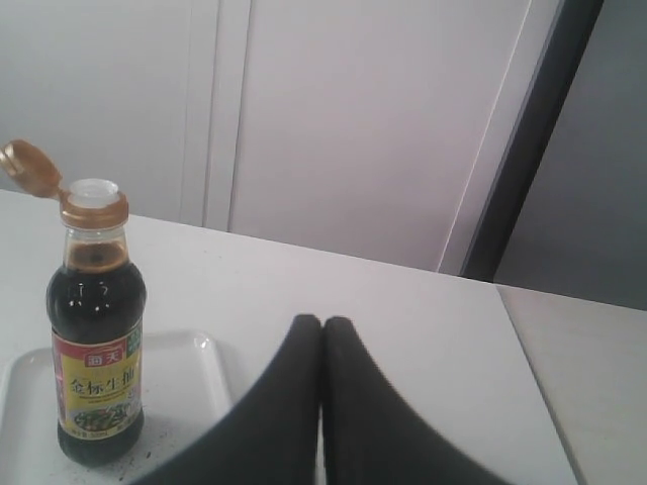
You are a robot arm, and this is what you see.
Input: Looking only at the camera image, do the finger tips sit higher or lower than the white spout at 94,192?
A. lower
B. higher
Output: A.
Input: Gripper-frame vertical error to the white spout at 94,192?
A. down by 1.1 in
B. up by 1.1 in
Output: A.
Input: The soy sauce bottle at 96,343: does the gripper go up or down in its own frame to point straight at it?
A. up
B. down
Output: B.
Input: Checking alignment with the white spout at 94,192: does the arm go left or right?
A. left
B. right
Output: A.
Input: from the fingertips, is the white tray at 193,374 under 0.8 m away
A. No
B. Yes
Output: B.
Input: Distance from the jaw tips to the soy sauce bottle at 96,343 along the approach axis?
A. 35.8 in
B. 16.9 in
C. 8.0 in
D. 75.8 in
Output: C.
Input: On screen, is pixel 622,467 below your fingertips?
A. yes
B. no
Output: A.
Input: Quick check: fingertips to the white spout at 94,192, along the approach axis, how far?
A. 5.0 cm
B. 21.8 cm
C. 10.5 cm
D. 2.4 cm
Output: B.
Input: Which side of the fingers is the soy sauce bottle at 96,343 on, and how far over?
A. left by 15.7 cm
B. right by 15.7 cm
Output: A.
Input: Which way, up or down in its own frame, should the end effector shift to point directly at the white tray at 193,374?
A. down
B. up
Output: A.
